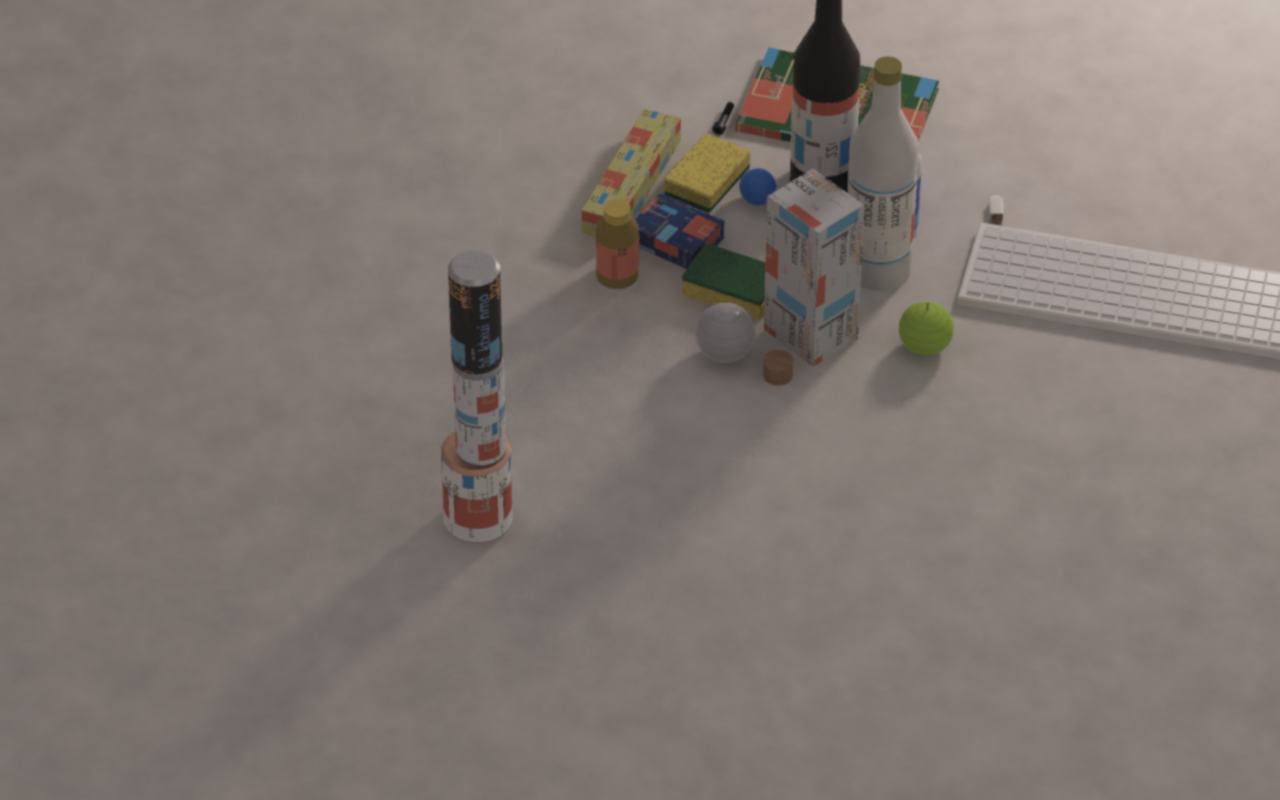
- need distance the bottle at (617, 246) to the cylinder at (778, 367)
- 0.8 ft
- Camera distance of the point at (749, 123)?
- 17.9 ft
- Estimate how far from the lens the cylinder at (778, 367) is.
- 16.9 ft
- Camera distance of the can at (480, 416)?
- 15.9 ft
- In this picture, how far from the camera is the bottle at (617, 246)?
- 17.1 ft
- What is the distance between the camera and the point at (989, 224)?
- 17.5 ft
